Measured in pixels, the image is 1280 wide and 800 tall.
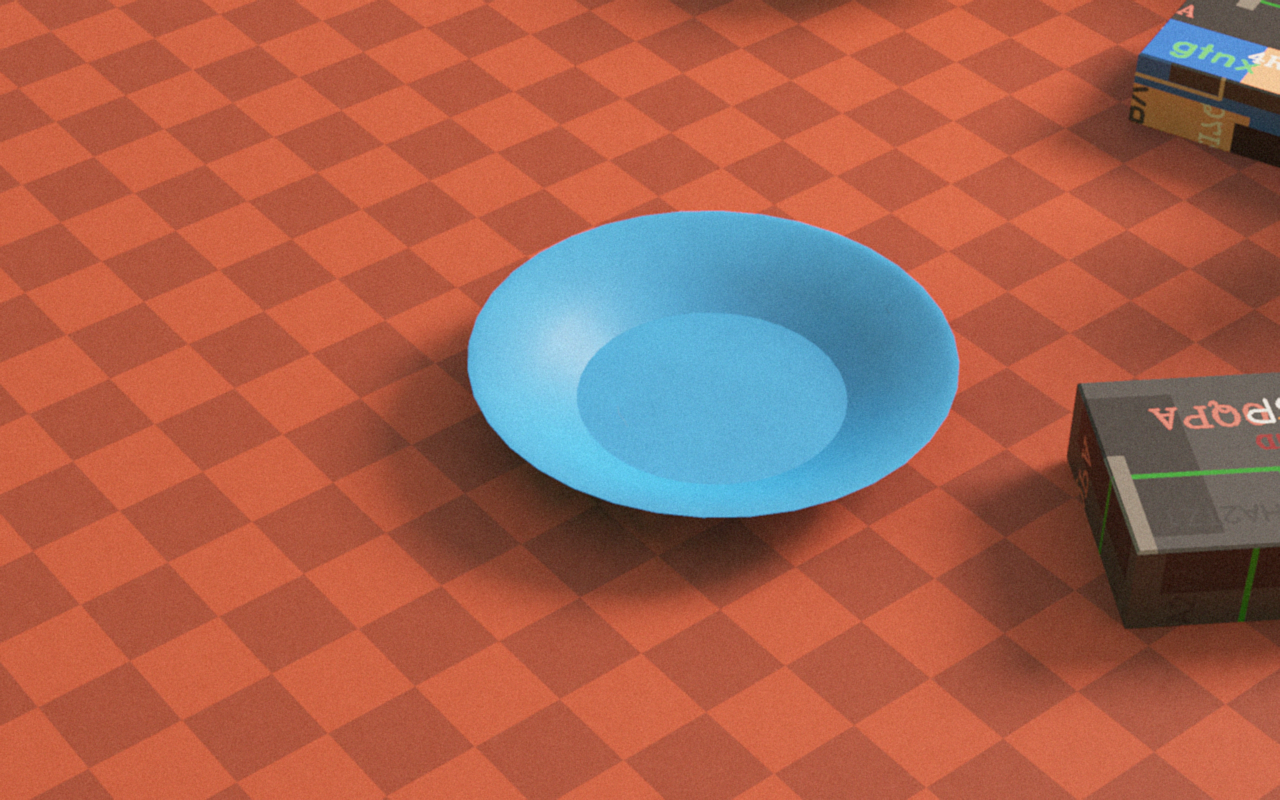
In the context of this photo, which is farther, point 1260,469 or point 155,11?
point 155,11

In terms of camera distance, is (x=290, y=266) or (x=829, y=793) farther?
(x=290, y=266)

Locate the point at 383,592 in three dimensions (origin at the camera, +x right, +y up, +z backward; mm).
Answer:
(-72, -54, -707)

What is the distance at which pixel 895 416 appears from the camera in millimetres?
747

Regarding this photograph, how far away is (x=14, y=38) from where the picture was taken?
3.064 feet

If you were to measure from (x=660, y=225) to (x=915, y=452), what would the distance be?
5.27 inches

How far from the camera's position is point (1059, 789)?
652 millimetres

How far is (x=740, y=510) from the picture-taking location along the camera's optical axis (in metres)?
0.703

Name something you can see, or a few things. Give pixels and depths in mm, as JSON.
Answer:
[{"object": "plate", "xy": [713, 364], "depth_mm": 780}]

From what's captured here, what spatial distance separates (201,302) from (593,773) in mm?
239

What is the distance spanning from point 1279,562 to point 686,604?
0.162m

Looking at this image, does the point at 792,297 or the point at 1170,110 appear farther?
the point at 1170,110

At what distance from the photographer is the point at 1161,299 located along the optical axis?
813 mm

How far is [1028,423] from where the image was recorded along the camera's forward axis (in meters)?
0.765

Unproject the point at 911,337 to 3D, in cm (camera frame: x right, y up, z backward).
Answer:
(8.3, 1.9, -77.1)

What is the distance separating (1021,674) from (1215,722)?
0.052m

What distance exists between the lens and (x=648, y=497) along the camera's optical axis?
2.337 feet

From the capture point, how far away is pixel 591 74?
36.06 inches
